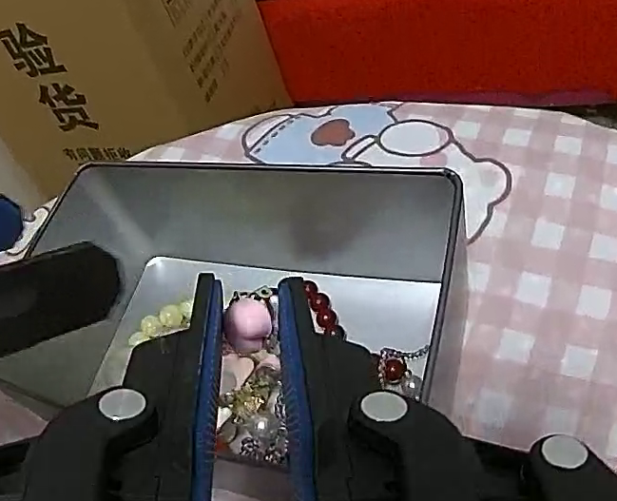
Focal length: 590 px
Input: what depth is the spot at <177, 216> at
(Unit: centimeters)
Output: 22.6 cm
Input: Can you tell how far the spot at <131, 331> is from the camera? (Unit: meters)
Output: 0.243 m
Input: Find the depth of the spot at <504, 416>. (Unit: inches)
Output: 7.4 in
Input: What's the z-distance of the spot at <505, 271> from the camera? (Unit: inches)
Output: 8.6 in
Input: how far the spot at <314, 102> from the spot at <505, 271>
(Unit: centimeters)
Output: 104.4 cm
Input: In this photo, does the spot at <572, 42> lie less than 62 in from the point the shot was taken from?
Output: yep
